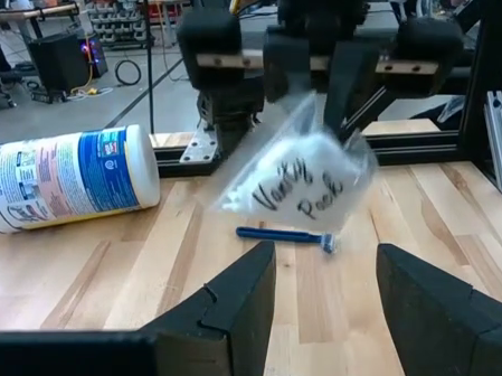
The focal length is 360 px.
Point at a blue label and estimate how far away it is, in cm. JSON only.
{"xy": [103, 156], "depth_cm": 41.4}
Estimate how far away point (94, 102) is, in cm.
353.3
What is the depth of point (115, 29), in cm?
482.8
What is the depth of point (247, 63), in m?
0.26
